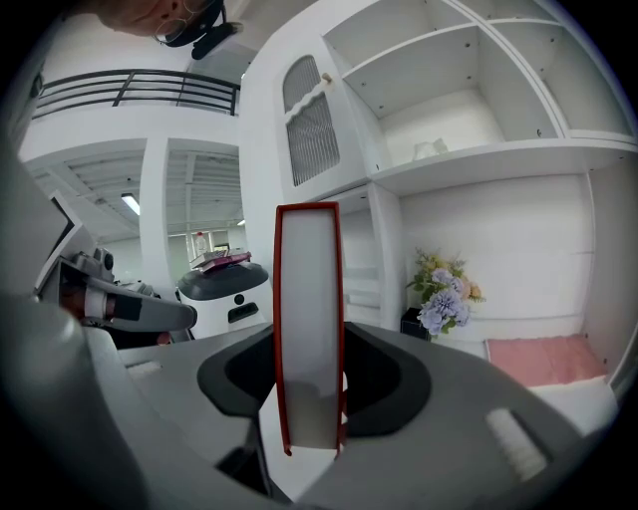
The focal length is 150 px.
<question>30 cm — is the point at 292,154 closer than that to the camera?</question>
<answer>no</answer>
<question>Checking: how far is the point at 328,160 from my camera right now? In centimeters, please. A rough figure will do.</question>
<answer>35 cm from the camera.</answer>
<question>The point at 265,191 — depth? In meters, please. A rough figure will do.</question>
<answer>The point at 265,191 sits about 1.04 m away.</answer>
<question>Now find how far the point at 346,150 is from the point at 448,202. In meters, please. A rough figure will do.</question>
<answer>About 0.34 m apart.</answer>
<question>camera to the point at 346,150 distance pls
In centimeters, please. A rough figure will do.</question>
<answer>The camera is 30 cm from the point at 346,150.</answer>
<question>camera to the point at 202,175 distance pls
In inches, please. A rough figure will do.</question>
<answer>Depth: 70 in.</answer>
